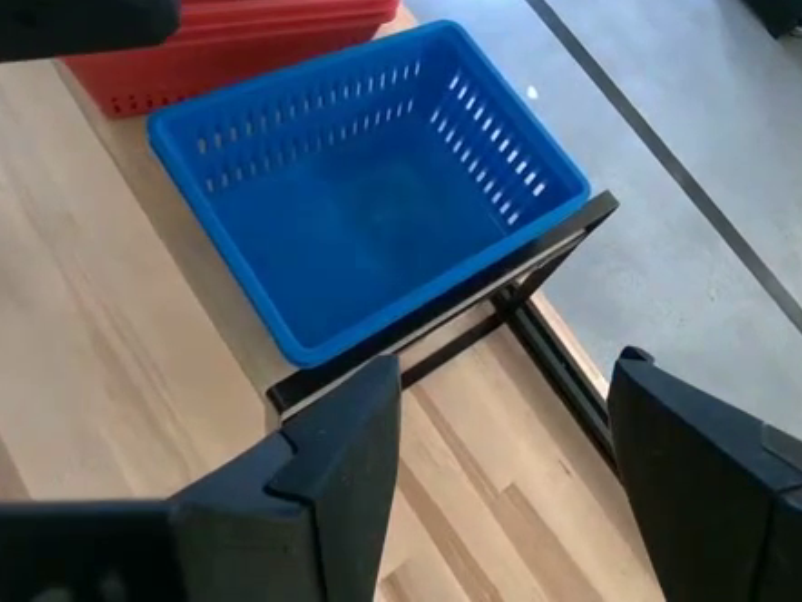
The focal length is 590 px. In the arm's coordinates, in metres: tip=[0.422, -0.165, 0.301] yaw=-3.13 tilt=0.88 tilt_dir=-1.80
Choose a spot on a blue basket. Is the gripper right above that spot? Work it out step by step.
Blue basket: pixel (371, 178)
Spot straight below the gripper: (342, 526)
Offset right in the image ≈ -0.014 m, after correcting for the viewing angle (in raw pixels, the point is right of the landing spot)
Offset up in the image ≈ 0.160 m
Image right, in the arm's axes = (cos(yaw), sin(yaw)) = (cos(-3.13), sin(-3.13)) = (-1.000, -0.012)
Image up, in the arm's axes = (-sin(yaw), cos(yaw)) = (0.012, -1.000)
Move = offset right * image right + offset up * image up = -0.014 * (-1.000, -0.012) + 0.160 * (0.012, -1.000) = (0.016, -0.160) m
New position = tip + move = (0.422, -0.165) + (0.016, -0.160) = (0.438, -0.325) m
Length of the move = sqrt(0.016^2 + (-0.160)^2) = 0.161 m
Lined up (within 0.02 m)? 0.161 >= 0.02, so no
